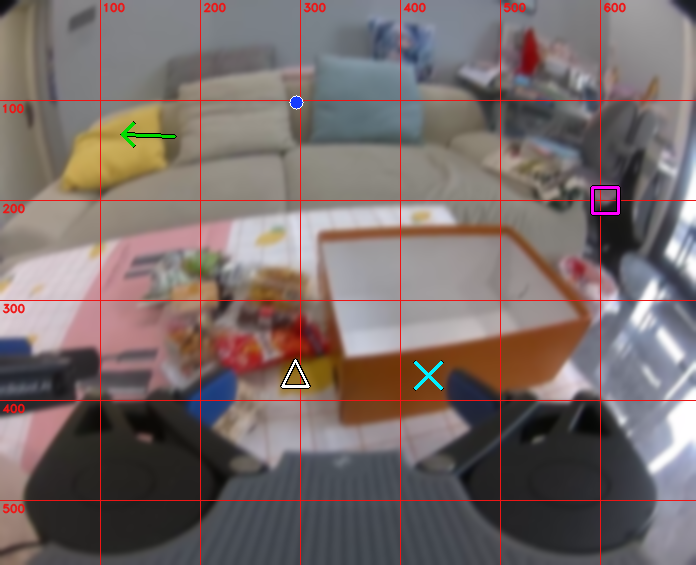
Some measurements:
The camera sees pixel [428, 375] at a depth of 29.1 cm.
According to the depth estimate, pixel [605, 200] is 95.6 cm from the camera.
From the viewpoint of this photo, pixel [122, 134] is 94.3 cm away.
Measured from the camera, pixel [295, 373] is 38.6 cm away.
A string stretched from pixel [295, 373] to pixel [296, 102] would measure 117.1 cm.
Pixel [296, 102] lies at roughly 115.7 cm from the camera.
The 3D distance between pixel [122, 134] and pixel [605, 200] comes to 192.4 cm.
